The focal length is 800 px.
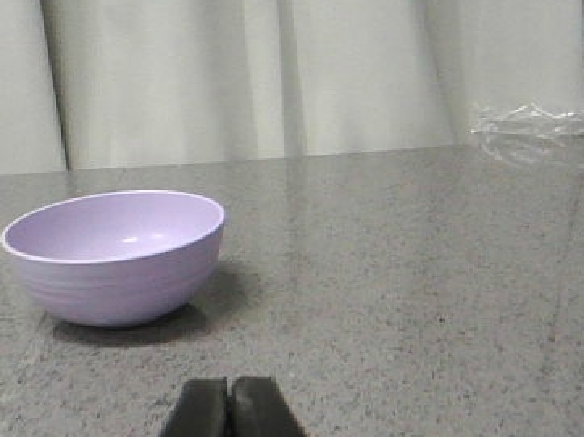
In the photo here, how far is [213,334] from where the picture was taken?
45.4cm

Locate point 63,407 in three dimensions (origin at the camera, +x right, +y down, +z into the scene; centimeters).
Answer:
(-11.2, 9.3, 38.5)

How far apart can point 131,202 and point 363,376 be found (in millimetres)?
215

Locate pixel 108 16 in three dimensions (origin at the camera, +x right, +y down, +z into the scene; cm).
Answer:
(-19.3, -21.2, 83.4)

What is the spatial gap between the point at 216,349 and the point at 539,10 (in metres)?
0.584

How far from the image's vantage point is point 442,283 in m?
0.513

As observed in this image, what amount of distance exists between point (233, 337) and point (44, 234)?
0.491 feet

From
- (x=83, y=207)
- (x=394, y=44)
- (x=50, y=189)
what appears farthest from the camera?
(x=394, y=44)

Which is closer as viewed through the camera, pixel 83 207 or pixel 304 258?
pixel 83 207

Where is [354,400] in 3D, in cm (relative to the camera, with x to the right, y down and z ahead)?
(2.9, 8.7, 38.3)

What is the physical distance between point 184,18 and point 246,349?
0.487m

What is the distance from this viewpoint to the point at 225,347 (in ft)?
1.440

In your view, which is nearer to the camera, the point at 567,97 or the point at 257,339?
the point at 257,339

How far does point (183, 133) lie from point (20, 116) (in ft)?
0.567

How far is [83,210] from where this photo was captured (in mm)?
527

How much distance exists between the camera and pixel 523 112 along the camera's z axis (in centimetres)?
88.2

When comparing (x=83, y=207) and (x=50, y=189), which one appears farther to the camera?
(x=50, y=189)

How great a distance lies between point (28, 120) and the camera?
83.2 cm

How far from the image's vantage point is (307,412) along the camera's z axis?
37.5 cm

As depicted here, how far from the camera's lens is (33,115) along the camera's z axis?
83.1 cm

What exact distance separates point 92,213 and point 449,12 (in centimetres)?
49.2

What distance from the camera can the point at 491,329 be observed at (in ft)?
1.474

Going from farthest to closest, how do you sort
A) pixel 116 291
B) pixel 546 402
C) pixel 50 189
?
pixel 50 189, pixel 116 291, pixel 546 402
